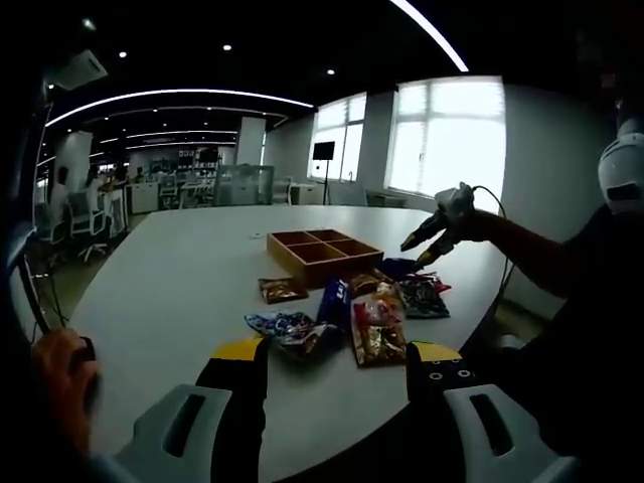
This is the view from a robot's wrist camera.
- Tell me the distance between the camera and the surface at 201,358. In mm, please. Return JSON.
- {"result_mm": 177}
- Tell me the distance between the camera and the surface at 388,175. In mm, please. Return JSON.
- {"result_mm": 3001}
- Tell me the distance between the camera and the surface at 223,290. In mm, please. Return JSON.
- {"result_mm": 319}
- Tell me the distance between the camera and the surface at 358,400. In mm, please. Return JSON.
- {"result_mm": 165}
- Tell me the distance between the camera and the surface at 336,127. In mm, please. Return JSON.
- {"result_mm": 3780}
